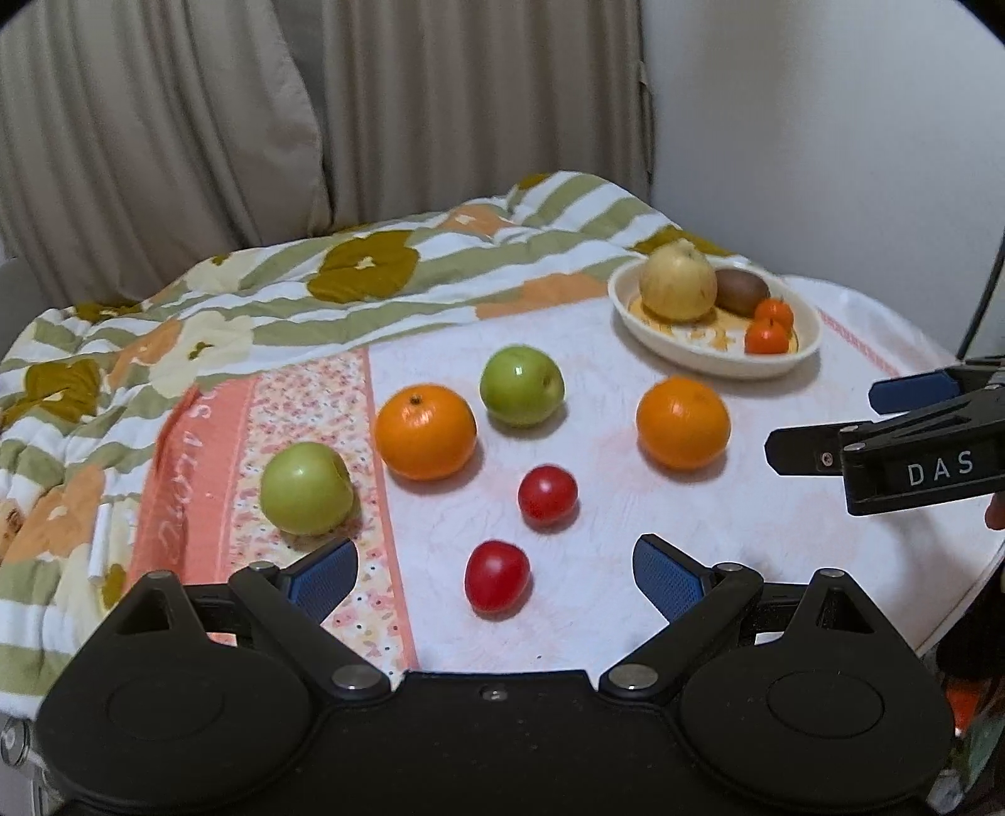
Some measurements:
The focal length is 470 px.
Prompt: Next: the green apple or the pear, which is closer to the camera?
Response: The green apple

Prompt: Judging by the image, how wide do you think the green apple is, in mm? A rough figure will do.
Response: 54 millimeters

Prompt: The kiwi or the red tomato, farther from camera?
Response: The kiwi

